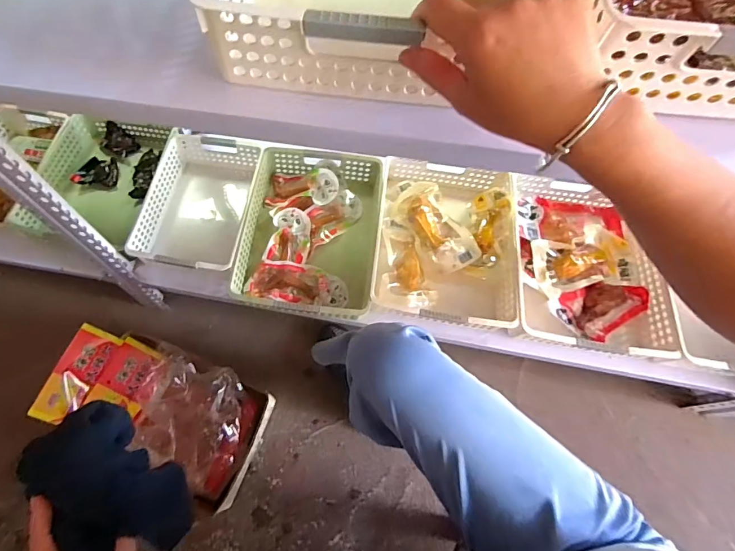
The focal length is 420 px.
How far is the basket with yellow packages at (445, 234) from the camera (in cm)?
83.7
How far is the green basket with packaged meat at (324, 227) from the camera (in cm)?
86.6
